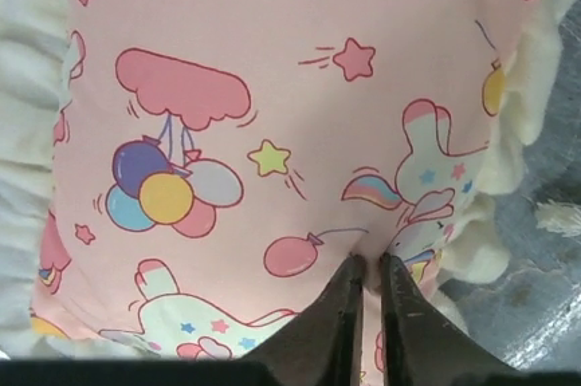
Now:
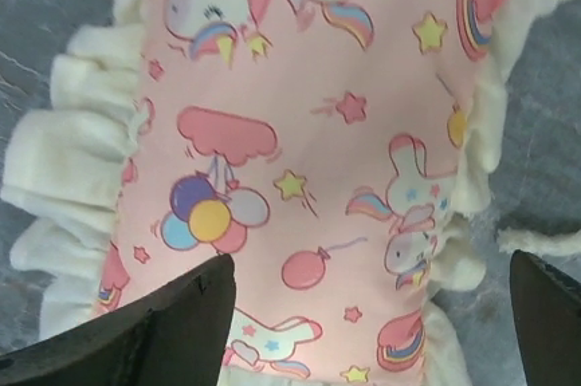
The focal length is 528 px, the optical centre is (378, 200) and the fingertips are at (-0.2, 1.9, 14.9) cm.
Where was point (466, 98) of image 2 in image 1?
[509, 51]
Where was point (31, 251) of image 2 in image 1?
out of view
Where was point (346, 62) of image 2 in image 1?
out of view
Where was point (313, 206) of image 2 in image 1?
[300, 187]
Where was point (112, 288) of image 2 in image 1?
[51, 268]
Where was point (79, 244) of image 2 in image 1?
[12, 209]
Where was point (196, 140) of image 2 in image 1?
[141, 93]
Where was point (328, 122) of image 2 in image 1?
[321, 79]
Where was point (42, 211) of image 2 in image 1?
out of view
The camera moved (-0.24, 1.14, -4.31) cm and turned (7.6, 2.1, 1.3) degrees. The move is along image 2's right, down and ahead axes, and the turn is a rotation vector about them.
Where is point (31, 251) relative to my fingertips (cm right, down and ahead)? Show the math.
Same point in image 1: out of view, so can't triangulate
Depth ≈ 20.5 cm
Right of the camera ≈ -13.7 cm
Down from the camera ≈ 2.0 cm
Offset = (right, down, depth) − fingertips = (-13.7, 2.0, 20.5) − (-0.2, 1.9, 14.9) = (-13.5, 0.1, 5.6) cm
Would the fingertips close on that exact spot? no
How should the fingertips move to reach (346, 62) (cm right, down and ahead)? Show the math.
Same point in image 1: out of view, so can't triangulate
Depth ≈ 15.3 cm
Right of the camera = (x − centre x) × depth ÷ focal length = (346 − 378) × 15.3 ÷ 528 = -0.9 cm
Down from the camera = (y − centre y) × depth ÷ focal length = (62 − 200) × 15.3 ÷ 528 = -4.0 cm
Offset = (right, down, depth) − fingertips = (-0.9, -4.0, 15.3) − (-0.2, 1.9, 14.9) = (-0.7, -5.9, 0.4) cm
Would the fingertips close on that exact spot? no
